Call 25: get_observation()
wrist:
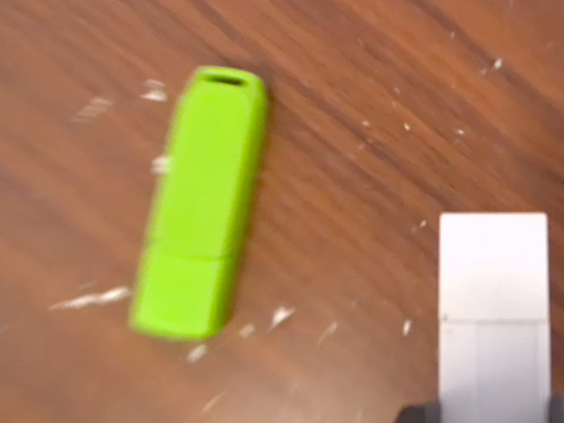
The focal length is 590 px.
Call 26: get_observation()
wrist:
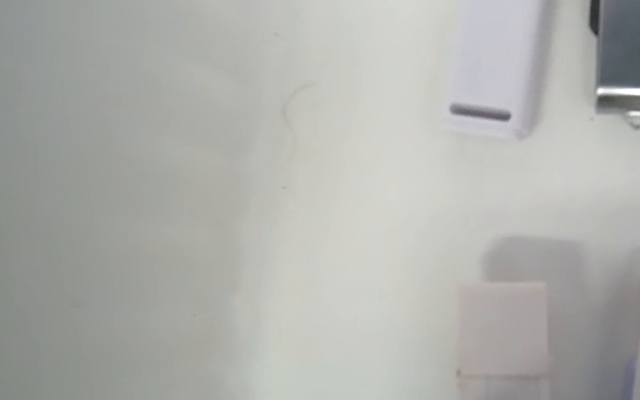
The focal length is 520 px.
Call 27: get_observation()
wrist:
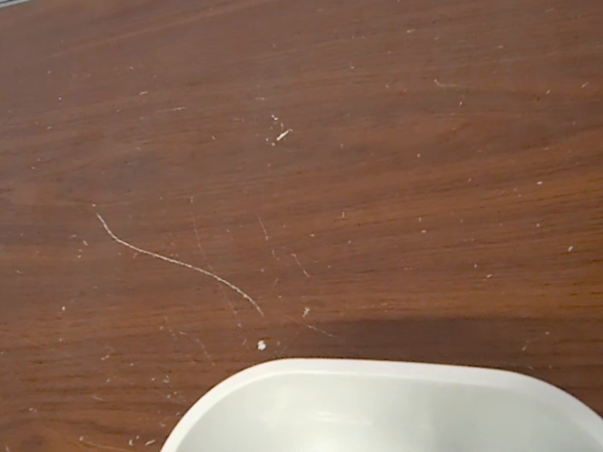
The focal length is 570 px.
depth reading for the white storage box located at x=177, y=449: 20.4 centimetres.
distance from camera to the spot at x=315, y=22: 43.1 centimetres.
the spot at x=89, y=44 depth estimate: 49.9 centimetres.
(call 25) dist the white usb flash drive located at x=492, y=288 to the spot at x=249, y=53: 9.4 centimetres.
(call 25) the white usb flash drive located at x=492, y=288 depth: 8.9 centimetres.
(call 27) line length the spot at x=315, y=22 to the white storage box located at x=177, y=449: 31.4 centimetres.
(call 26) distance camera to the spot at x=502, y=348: 8.5 centimetres.
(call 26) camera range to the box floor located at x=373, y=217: 12.3 centimetres.
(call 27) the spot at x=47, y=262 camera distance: 37.2 centimetres.
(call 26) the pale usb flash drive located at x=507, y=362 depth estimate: 8.4 centimetres.
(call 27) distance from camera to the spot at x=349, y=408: 21.5 centimetres.
